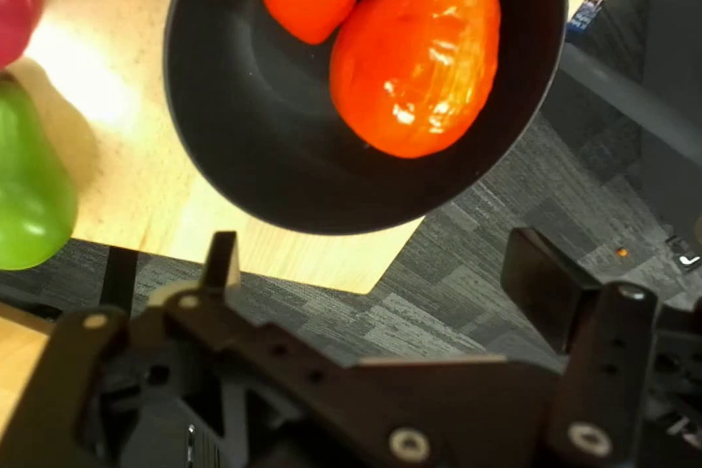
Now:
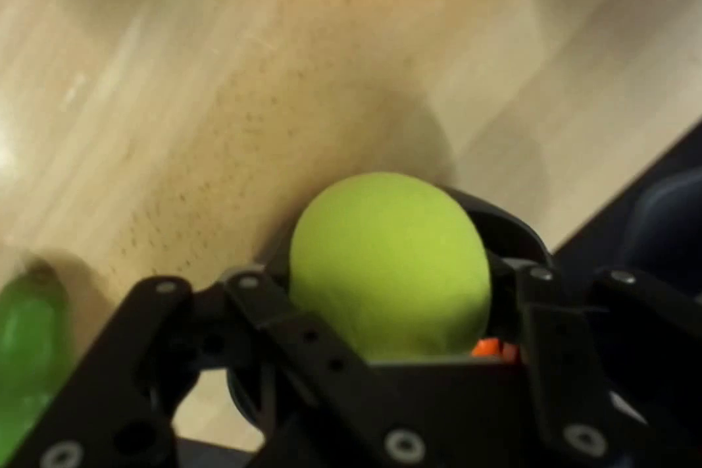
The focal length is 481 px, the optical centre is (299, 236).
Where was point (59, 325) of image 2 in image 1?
[27, 128]
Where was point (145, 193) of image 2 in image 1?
out of view
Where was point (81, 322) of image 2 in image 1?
[69, 140]
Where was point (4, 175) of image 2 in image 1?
out of view
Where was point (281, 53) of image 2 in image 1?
out of view
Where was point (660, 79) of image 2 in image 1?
out of view
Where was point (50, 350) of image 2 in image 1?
[24, 152]
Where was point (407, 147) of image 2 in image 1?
out of view
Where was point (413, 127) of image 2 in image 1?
out of view
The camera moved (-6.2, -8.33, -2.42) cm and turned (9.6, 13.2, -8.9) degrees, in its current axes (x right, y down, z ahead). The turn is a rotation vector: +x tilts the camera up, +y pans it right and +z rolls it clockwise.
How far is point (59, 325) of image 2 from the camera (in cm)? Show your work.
Match in image 1: (27, 128)
Lens distortion: small
With the camera's turn undone = (27, 128) rotated by (-9.6, -13.2, 8.9) degrees = (-113, 144)
Parallax in y = 144 − 325 = -181 px
Pixels from centre = 144 − 236 = -92 px
Depth = (focal length × move down − pixels from centre × move ahead) / parallax = (481 × (-8.33) − (-92) × (-2.42)) / (-181) = (-4006.73 − 222.64) / (-181) = -4229.37 / (-181) = 23.4 cm
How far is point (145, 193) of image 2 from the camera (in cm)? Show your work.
Match in image 1: out of view, so can't triangulate
Depth ≈ 23.2 cm
